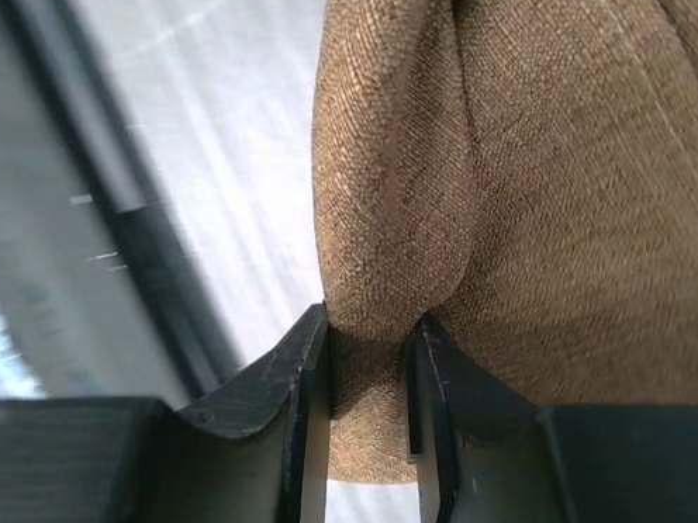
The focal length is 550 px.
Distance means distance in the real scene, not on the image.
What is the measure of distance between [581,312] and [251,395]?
83mm

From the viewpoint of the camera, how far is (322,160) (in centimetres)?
11.8

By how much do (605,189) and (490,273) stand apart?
3.3 cm

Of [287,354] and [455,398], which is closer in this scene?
[455,398]

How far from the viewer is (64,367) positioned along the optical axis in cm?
25.8

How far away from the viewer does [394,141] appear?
0.114m

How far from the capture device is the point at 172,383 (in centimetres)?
22.6

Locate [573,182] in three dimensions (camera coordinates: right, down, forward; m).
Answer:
(0.050, -0.018, 0.119)

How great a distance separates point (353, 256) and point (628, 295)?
6.4 centimetres

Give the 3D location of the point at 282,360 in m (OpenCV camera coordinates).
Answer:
(-0.012, 0.018, 0.102)

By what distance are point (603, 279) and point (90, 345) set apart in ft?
0.681

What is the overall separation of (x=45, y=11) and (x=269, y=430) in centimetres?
18.0

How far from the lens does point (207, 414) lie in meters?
0.076

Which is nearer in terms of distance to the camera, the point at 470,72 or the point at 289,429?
the point at 289,429

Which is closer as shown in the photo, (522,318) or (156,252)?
(522,318)

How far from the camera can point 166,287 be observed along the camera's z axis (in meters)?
0.218

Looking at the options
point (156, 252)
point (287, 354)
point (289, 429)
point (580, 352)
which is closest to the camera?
point (289, 429)

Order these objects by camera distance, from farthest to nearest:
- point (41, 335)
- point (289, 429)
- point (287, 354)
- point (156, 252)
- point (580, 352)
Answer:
point (41, 335)
point (156, 252)
point (580, 352)
point (287, 354)
point (289, 429)

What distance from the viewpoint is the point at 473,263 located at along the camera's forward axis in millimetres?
133

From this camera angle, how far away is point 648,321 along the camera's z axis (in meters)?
0.123

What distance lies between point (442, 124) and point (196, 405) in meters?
0.076

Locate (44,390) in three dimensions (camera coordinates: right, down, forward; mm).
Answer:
(-146, 62, 274)

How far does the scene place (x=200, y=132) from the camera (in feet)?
0.552
